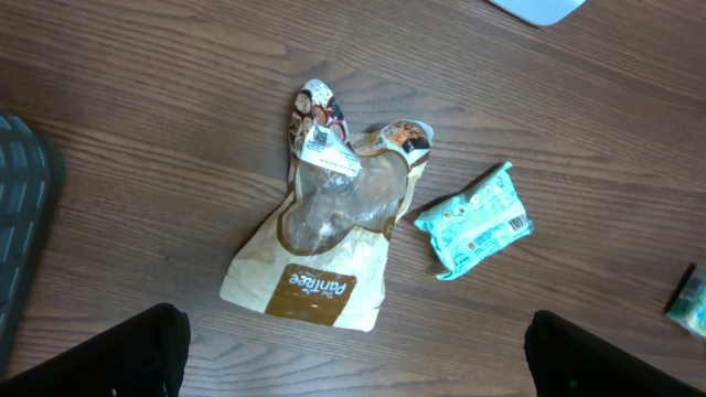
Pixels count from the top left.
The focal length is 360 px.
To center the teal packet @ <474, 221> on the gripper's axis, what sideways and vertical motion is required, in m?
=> right 0.118 meters, then down 0.101 meters
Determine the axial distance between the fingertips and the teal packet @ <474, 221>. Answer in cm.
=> 23.5 centimeters
